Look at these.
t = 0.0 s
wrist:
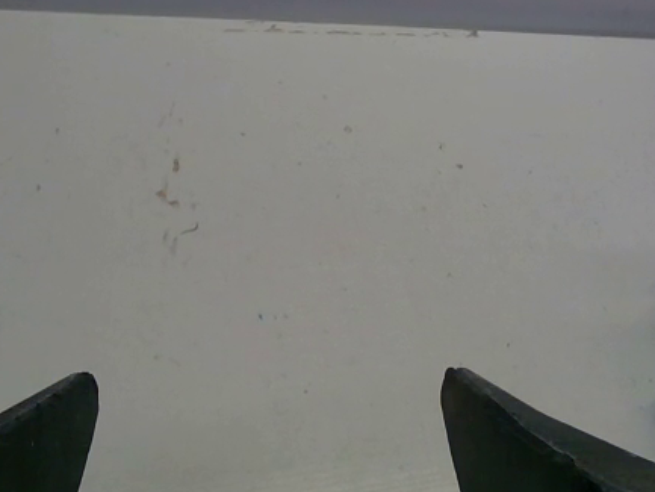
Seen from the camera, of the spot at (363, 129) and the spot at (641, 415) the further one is the spot at (363, 129).
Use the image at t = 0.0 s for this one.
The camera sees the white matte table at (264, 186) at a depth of 48.9 cm.
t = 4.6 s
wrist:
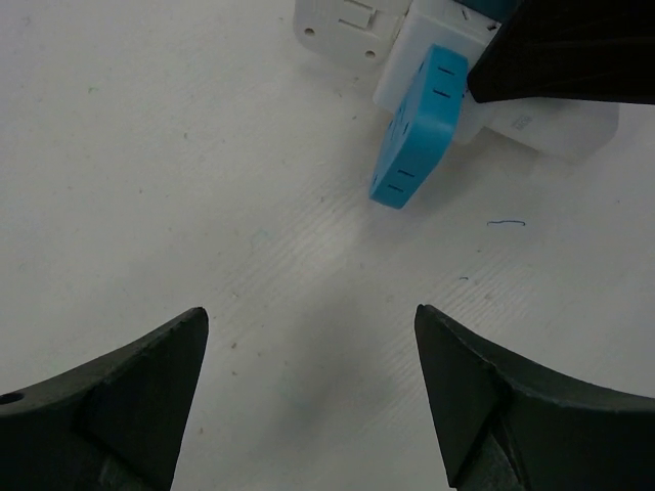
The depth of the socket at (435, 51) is 17.0 cm.
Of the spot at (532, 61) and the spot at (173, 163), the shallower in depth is the spot at (532, 61).
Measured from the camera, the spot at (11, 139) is 24.8 cm away.
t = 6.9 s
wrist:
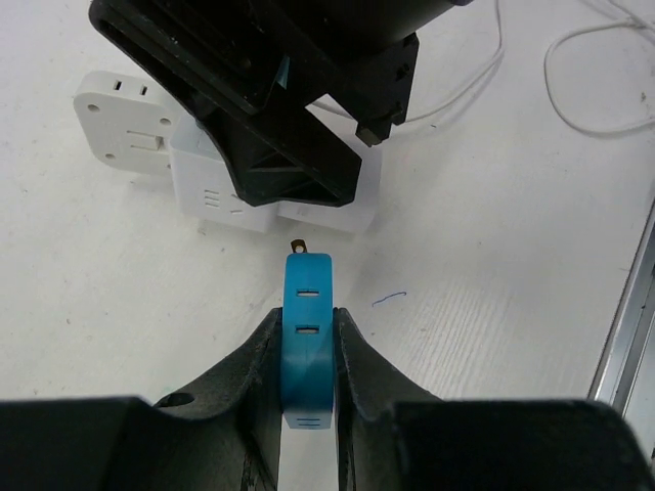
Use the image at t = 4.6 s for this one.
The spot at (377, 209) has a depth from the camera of 24.5 cm.
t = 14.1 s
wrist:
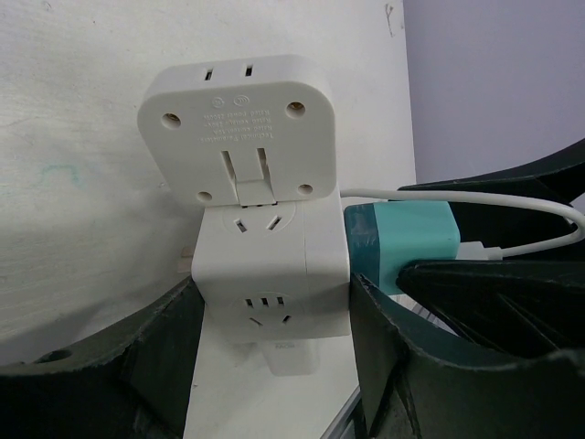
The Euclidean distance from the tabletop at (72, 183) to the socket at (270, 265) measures 8.4 cm.
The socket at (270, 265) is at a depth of 12.9 cm.
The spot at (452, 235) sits 14.1 cm from the camera.
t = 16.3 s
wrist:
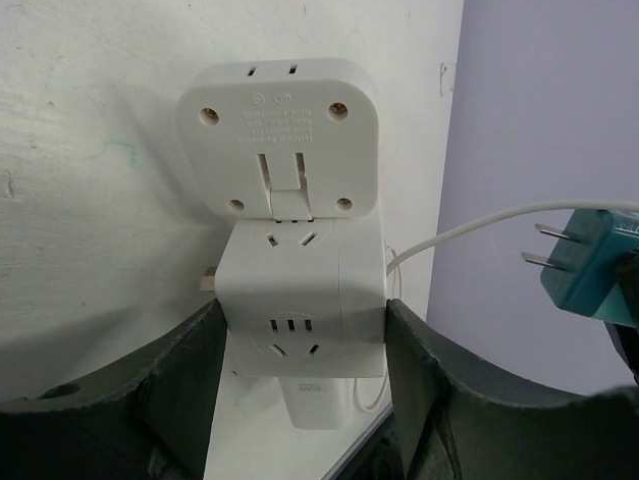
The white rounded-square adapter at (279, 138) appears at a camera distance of 12.2 cm.
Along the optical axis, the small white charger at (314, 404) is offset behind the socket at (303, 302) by 5.3 cm.
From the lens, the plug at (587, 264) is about 15.2 cm away.
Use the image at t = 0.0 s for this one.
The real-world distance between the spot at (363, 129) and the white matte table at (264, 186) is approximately 12.3 cm.
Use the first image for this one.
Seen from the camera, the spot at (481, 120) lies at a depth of 59.7 cm.
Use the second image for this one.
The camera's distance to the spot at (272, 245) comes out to 24.0 cm.
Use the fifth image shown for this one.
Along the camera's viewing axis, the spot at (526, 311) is 62.3 cm out.
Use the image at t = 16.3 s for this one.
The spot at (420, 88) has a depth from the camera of 44.8 cm.
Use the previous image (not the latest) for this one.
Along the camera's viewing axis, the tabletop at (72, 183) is 13.8 cm out.
